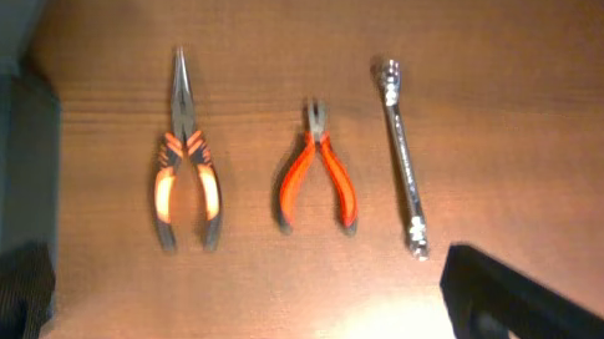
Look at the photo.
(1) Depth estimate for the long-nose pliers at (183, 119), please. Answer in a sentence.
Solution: The long-nose pliers at (183, 119) appear at a camera distance of 34.2 cm.
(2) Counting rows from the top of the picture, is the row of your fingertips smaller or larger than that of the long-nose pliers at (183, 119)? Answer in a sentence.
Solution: The row number is larger for the fingertips.
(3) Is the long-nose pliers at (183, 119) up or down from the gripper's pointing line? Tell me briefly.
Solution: Shift down.
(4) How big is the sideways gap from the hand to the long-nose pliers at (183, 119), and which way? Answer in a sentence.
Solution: The side offset from the fingertips to the long-nose pliers at (183, 119) works out to 5.5 cm left.
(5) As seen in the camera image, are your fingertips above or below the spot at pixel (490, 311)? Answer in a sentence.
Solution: The fingertips appear above the spot at pixel (490, 311) in the camera image.
